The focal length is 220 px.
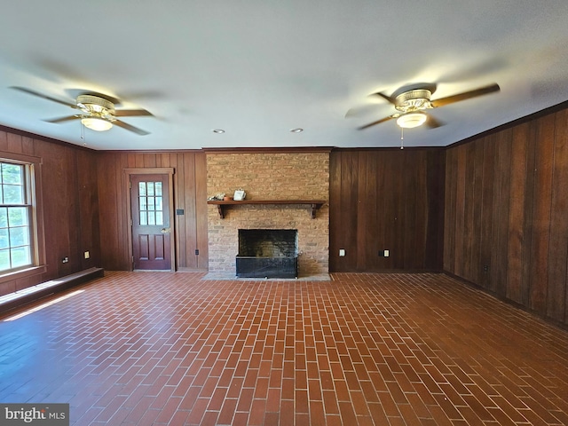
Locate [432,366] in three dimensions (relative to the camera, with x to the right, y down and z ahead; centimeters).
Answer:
(131, 135, 196)

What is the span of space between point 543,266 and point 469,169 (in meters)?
1.81

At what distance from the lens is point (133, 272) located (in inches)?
184

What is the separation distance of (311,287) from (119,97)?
3621 mm

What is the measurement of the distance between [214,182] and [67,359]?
3.25 meters

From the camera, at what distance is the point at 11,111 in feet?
8.75

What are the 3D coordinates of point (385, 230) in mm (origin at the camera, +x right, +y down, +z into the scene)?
(2094, 357, 4578)

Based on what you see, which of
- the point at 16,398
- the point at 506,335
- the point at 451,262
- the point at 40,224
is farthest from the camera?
the point at 451,262

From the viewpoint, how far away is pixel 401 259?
15.0 feet

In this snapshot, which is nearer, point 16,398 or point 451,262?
point 16,398

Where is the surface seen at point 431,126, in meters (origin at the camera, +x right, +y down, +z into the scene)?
(2.15, -1.26, 3.23)

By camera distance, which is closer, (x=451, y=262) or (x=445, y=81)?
(x=445, y=81)

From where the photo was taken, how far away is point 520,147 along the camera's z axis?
2994mm

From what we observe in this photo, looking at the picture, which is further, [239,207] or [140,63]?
[239,207]

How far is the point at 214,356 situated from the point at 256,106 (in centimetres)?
263

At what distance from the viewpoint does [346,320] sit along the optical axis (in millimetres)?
2719

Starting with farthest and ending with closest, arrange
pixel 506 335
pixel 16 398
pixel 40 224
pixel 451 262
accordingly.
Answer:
1. pixel 451 262
2. pixel 40 224
3. pixel 506 335
4. pixel 16 398

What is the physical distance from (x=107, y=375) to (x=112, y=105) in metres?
2.58

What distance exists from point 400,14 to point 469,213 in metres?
3.77

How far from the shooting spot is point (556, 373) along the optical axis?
73.6 inches

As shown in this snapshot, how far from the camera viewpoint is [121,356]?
208 cm

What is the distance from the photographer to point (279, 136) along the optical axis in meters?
3.71

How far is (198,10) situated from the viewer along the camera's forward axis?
1287 millimetres
